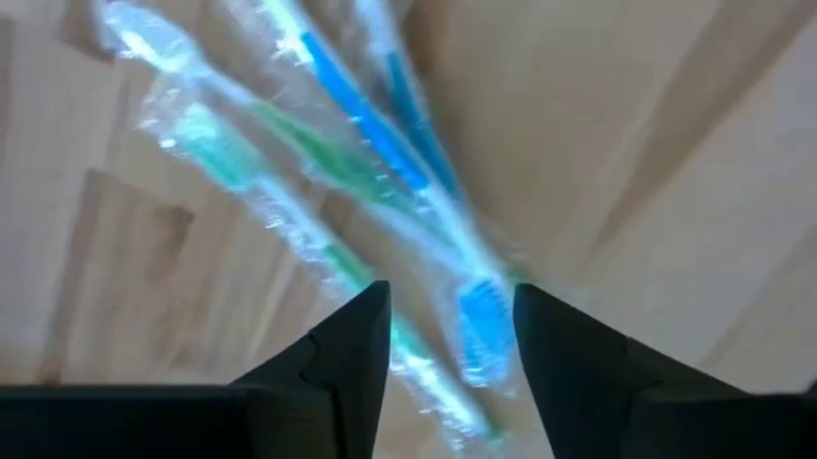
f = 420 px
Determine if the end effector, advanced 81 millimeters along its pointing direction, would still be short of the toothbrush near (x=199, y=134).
No.
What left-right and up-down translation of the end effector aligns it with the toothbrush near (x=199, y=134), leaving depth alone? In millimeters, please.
Needs 88 millimeters left and 38 millimeters up to point at the toothbrush near (x=199, y=134).
